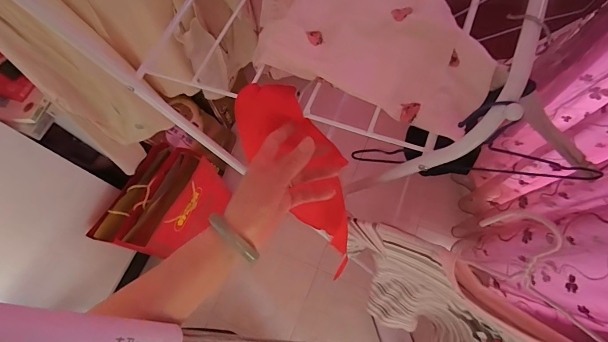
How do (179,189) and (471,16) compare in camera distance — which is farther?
(179,189)

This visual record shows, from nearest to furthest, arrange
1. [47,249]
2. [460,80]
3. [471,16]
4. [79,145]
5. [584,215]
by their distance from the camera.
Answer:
[460,80] → [471,16] → [584,215] → [47,249] → [79,145]

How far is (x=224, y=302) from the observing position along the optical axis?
4.229 ft

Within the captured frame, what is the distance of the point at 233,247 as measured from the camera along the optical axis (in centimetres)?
34.0

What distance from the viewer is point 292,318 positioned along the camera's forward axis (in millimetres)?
1234

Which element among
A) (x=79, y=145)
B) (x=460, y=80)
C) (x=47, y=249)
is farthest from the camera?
(x=79, y=145)

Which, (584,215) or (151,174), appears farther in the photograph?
(151,174)

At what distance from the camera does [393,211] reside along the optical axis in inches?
51.68

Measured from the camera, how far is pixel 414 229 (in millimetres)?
1269

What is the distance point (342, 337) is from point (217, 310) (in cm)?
46.8

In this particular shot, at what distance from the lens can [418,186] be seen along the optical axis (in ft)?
4.279

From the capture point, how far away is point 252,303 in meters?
1.276

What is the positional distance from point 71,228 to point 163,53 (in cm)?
61.3

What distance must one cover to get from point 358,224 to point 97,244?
89.3cm

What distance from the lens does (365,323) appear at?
115.7cm

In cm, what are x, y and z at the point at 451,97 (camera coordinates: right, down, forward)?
(17.3, -8.6, 40.8)

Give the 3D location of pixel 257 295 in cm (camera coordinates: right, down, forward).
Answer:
(-17.3, 46.0, 128.5)

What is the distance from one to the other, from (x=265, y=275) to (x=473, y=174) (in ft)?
2.742

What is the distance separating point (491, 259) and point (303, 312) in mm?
643

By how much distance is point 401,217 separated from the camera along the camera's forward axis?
129.8cm

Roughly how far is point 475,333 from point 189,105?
3.588ft

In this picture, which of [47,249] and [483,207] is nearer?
[47,249]

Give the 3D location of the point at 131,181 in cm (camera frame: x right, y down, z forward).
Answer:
(-50.7, 3.2, 101.9)
